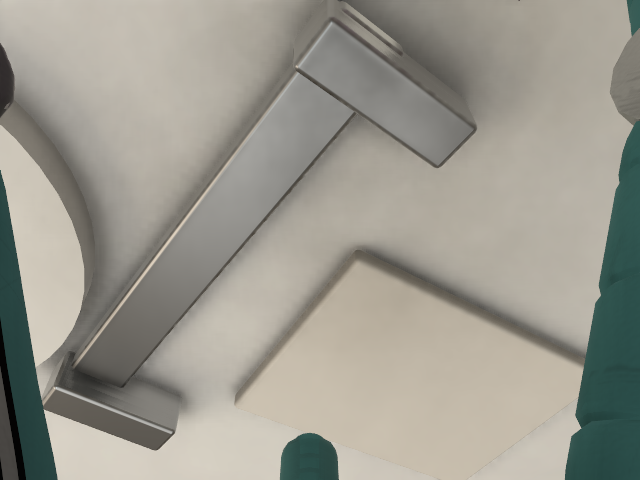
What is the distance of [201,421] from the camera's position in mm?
291

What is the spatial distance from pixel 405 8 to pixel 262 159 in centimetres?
6.2

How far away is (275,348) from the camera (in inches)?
10.12

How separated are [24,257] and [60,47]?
7.4cm

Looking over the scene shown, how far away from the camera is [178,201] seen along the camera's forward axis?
21.4 centimetres

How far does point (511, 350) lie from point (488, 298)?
0.026 metres

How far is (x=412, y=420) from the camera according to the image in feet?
0.921

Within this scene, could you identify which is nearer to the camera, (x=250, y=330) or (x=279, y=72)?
(x=279, y=72)

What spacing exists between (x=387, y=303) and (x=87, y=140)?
12.1 centimetres

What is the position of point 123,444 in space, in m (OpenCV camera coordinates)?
(-0.096, 0.100, 0.301)

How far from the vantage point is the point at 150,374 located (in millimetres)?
270

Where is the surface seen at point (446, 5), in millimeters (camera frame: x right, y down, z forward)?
(36, -67, 175)

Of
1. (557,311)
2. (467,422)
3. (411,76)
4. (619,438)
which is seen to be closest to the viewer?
(619,438)

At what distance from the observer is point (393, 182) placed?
211mm

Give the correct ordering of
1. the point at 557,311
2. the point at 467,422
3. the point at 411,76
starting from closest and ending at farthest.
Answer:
the point at 411,76 → the point at 557,311 → the point at 467,422

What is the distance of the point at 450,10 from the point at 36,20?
118 mm

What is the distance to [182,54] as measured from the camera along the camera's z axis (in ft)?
0.598

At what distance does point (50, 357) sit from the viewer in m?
0.262

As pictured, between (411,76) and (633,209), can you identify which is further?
(411,76)

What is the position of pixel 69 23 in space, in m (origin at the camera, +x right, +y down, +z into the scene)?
(-0.072, -0.062, 0.176)

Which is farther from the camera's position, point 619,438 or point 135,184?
point 135,184

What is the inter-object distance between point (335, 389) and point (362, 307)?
50 millimetres

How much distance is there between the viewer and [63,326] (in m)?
0.231
